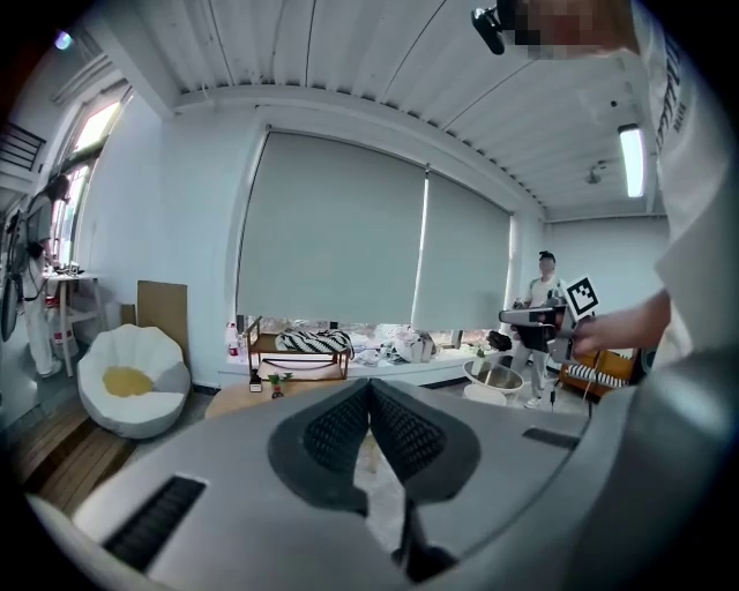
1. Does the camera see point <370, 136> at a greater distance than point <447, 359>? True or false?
false
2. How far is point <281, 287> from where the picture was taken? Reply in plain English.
It's 1.46 m away.
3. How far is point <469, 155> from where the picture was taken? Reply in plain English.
It's 1.53 m away.
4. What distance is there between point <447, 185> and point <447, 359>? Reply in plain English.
It comes to 2.09 m.
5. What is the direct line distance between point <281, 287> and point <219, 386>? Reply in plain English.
Just about 1.08 m.
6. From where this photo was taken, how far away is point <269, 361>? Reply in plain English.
It's 1.28 m away.
